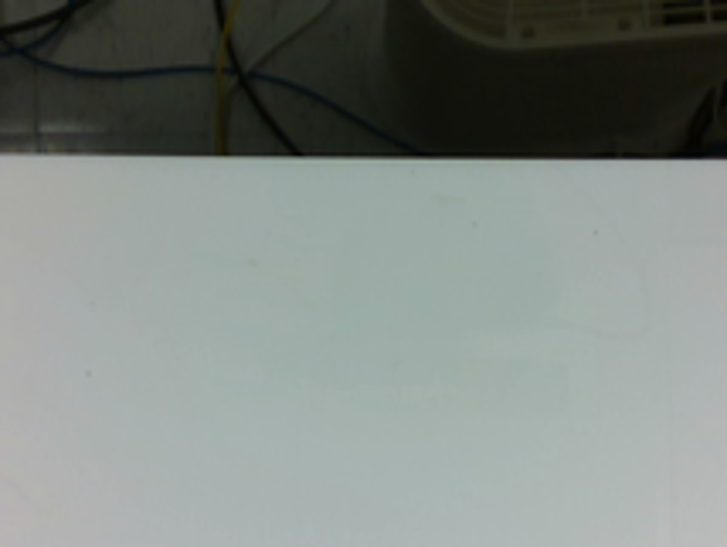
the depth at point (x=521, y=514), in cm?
35.5 centimeters

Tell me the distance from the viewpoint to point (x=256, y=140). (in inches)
52.7 inches

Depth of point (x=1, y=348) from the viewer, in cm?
35.7 centimeters

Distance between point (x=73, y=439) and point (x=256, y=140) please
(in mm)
1009 millimeters

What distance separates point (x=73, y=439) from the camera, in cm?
35.6 centimeters

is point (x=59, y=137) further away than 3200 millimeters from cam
No

